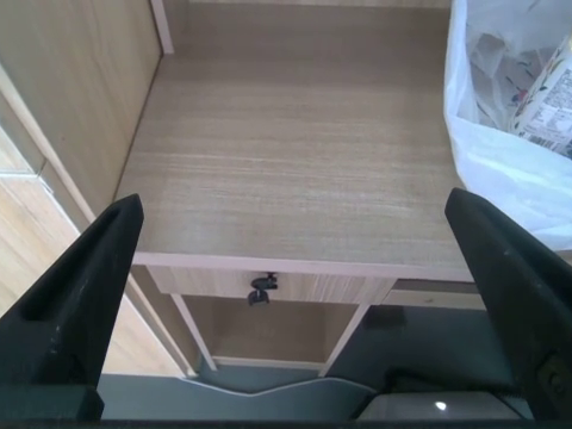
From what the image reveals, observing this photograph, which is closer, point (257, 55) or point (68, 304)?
point (68, 304)

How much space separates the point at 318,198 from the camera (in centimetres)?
42.0

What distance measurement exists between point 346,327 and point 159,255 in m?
0.39

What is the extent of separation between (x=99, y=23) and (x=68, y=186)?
0.529 ft

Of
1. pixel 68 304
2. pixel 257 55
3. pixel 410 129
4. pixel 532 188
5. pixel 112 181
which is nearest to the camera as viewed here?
pixel 68 304

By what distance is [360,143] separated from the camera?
470 millimetres

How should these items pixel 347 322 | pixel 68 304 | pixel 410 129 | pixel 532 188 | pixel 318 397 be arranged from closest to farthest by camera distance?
pixel 68 304 → pixel 532 188 → pixel 410 129 → pixel 347 322 → pixel 318 397

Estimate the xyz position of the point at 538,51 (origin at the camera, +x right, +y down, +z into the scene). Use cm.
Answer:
(33.4, -21.7, 54.4)

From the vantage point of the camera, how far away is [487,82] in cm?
53.8

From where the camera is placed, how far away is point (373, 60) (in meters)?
0.56

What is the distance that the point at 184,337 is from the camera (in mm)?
758

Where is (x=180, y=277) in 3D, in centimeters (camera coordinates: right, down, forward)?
(-12.3, 7.3, 44.1)

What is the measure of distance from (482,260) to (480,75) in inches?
20.30

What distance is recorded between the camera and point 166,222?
1.281 feet

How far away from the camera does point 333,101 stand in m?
0.51

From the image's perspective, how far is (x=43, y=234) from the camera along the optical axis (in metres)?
0.35

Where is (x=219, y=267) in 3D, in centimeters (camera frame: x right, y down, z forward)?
(-6.7, 5.4, 38.5)

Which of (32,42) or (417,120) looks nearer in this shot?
(32,42)

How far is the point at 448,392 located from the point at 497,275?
3.381 ft

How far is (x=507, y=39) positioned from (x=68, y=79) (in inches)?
21.57

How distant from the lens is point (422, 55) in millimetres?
579

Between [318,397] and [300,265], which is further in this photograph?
[318,397]
